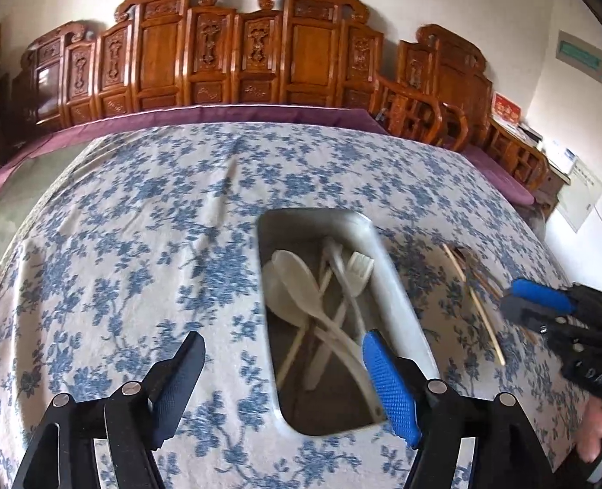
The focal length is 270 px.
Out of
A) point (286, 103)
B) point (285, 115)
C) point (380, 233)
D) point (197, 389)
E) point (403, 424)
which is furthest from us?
point (286, 103)

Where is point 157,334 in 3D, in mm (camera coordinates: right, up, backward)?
(-129, -80, -205)

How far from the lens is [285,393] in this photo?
0.173 meters

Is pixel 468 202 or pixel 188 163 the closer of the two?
pixel 188 163

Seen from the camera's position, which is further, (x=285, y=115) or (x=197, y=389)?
(x=285, y=115)

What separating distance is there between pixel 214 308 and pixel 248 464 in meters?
0.144

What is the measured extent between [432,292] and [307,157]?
1.061 feet

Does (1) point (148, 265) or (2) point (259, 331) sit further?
(1) point (148, 265)

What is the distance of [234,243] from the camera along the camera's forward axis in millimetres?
297

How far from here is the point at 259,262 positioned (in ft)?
0.704

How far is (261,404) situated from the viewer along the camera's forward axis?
0.589 feet

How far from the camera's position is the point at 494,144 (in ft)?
3.980

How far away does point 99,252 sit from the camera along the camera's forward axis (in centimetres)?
25.7

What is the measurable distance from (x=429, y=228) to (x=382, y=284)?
191 millimetres

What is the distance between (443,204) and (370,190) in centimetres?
15.3

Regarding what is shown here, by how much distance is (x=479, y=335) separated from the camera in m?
0.252

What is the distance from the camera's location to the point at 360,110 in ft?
3.788

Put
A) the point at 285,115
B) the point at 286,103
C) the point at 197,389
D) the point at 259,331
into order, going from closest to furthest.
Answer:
the point at 197,389
the point at 259,331
the point at 285,115
the point at 286,103

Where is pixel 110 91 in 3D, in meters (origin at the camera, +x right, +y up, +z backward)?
(-0.900, 0.775, -0.885)

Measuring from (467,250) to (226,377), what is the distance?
1.244ft

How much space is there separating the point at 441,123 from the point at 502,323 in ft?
2.242

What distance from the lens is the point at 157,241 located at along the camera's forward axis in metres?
0.283

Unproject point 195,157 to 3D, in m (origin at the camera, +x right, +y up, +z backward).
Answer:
(-0.186, 0.161, -0.435)
